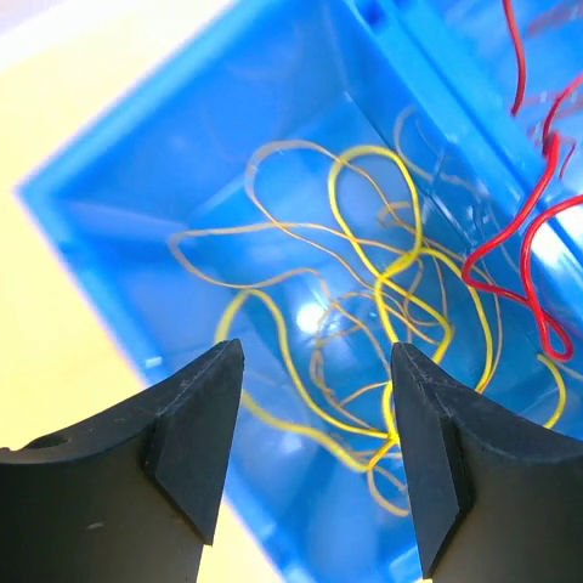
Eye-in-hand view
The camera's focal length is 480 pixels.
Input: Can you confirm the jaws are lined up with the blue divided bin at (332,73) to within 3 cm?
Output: Yes.
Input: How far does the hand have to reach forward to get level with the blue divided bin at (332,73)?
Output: 161 mm in the pointing direction.
